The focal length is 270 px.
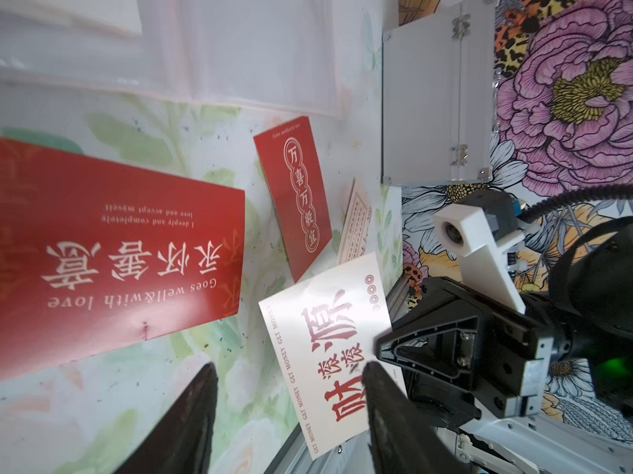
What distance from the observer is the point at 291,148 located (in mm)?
259

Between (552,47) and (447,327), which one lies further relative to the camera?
(552,47)

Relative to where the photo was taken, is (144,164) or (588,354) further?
(588,354)

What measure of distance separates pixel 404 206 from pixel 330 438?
0.56 metres

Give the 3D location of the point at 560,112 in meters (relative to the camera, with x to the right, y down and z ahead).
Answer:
(0.441, -0.213, 0.518)

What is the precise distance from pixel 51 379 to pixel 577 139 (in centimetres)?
74.8

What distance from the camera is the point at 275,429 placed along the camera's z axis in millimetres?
260

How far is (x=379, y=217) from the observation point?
50.0cm

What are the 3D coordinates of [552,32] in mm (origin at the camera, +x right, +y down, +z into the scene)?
(415, -340, 499)

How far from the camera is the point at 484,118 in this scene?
41.4 cm

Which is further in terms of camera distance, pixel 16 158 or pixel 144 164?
pixel 144 164

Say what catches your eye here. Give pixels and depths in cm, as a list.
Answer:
- photo album (252, 62): 20.6 cm

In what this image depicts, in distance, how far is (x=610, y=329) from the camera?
0.22 m

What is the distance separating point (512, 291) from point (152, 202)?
25.7cm

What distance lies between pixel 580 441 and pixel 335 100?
0.52 meters

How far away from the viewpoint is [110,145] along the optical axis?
12.7 cm

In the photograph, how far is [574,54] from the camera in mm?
492

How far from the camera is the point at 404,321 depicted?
0.750ft
